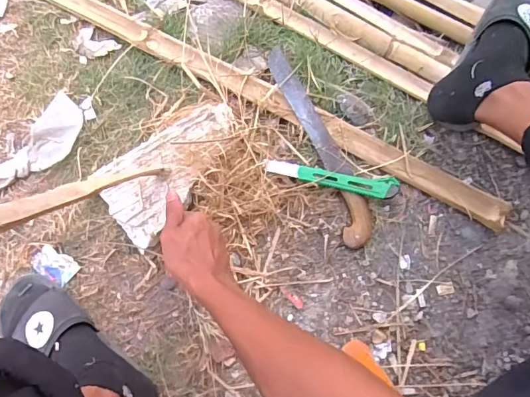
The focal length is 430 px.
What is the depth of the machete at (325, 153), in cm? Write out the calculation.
Opposite edges: (278, 46), (363, 246)
Real span ≈ 32.4 cm
Apparent span = sqrt((363 - 278)^2 + (246 - 46)^2) = 217 px
Depth = focal length * real span / apparent span = 430 * 32.4 / 217 = 64.2 cm
